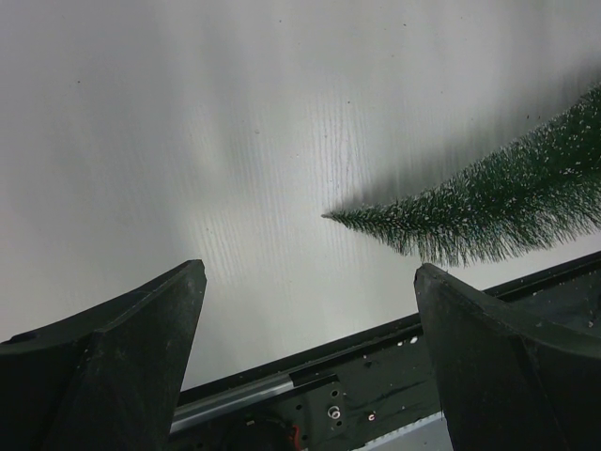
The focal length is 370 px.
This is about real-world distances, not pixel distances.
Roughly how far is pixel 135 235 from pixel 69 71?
4.88 inches

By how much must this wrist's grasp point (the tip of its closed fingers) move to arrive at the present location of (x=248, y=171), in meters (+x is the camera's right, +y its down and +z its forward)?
(-0.049, -0.065, 0.160)

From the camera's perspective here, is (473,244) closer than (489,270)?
Yes

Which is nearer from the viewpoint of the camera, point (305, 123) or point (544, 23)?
point (305, 123)

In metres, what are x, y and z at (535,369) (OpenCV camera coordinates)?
(0.044, 0.027, 0.069)

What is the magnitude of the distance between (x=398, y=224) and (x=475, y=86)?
165 millimetres

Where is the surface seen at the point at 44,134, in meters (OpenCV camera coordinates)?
(-0.183, -0.064, 0.255)

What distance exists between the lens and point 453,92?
35.9cm

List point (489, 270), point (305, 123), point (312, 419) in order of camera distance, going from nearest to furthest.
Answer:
point (305, 123) < point (312, 419) < point (489, 270)

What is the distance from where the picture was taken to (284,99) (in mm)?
305

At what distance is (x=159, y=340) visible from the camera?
106 mm

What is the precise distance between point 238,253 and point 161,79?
5.92 inches

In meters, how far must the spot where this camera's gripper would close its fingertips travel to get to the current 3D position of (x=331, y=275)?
0.215

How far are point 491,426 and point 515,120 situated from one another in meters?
0.392

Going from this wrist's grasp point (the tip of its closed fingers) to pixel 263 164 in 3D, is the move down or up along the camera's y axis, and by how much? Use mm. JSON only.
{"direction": "up", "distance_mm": 71}

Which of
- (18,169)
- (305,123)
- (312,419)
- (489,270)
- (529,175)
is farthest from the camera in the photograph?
(489,270)

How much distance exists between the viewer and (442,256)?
35.3 centimetres

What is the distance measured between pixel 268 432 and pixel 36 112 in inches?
12.88

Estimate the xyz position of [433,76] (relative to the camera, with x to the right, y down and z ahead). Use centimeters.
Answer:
(12.2, -14.2, 34.7)

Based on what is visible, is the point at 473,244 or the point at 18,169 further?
the point at 473,244

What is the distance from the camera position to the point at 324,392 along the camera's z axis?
38.6 centimetres

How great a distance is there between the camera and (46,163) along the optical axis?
0.259 metres

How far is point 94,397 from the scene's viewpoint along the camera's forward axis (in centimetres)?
7.5

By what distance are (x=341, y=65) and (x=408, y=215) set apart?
144 millimetres

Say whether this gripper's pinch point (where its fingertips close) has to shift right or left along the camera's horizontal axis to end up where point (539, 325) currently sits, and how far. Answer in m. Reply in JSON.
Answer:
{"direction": "right", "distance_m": 0.053}

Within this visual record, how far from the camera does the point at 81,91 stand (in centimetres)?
25.6

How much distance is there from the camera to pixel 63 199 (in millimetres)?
268
